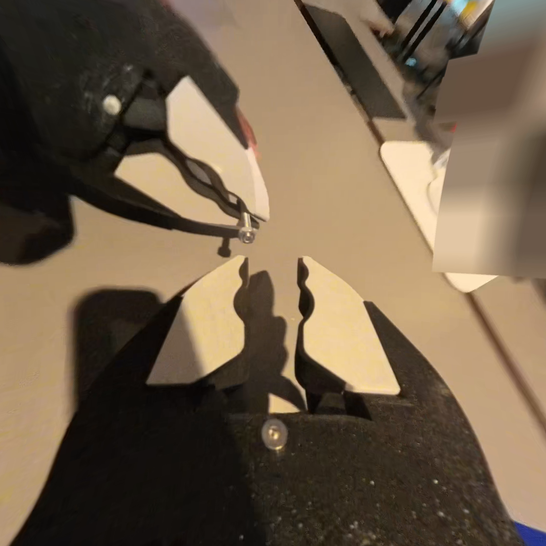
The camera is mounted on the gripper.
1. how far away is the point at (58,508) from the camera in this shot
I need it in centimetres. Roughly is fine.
4 centimetres.
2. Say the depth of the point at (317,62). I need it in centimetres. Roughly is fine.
34 centimetres.
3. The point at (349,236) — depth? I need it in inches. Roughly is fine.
9 inches.
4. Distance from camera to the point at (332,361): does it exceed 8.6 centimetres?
No.
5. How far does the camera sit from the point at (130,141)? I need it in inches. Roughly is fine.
5 inches.
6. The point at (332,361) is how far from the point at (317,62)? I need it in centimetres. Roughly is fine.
44 centimetres.
